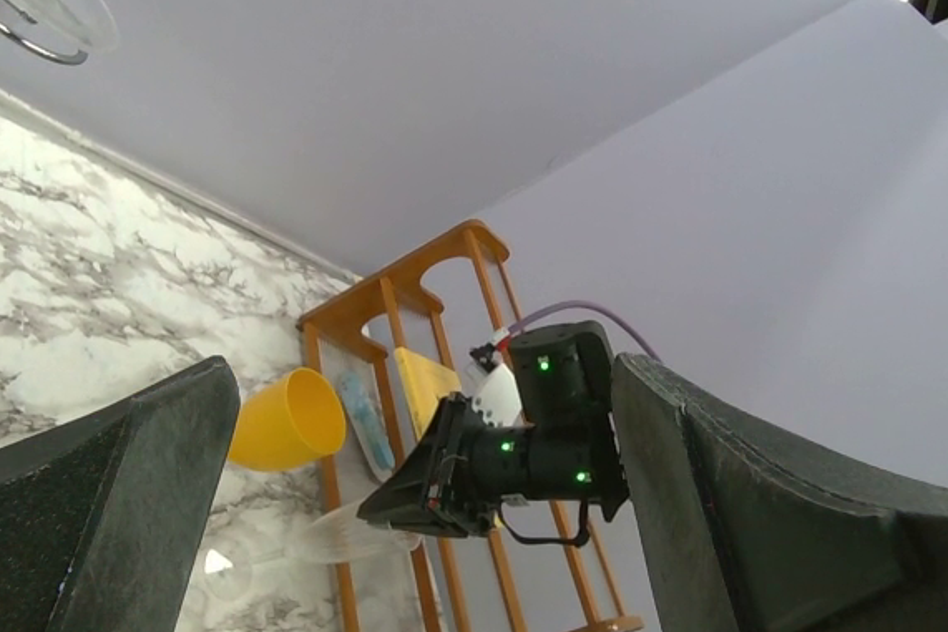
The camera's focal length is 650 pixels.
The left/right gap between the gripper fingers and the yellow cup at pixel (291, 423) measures thirteen centimetres left.
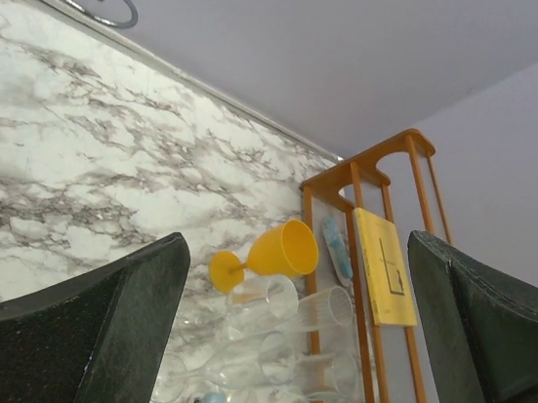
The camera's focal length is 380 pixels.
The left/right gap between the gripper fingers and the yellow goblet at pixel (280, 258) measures four centimetres left.
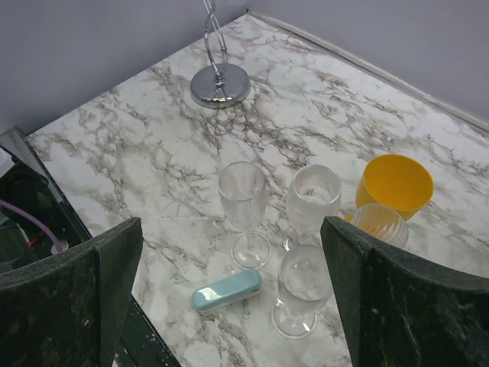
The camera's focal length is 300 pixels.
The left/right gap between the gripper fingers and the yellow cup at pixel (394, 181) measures twenty-one centimetres right.
